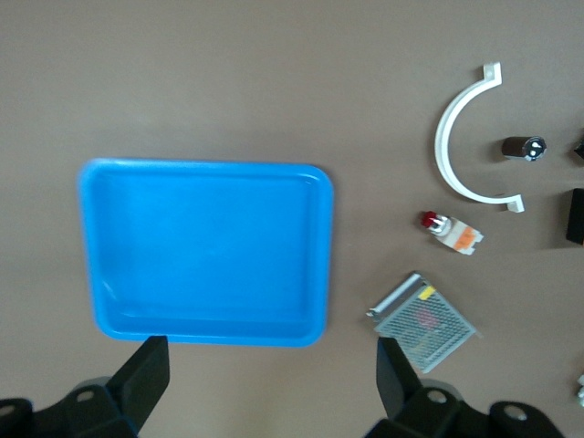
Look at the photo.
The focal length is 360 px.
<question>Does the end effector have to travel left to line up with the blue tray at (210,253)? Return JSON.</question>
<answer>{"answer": true}</answer>
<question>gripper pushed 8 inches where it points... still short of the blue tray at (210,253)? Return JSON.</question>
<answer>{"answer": true}</answer>
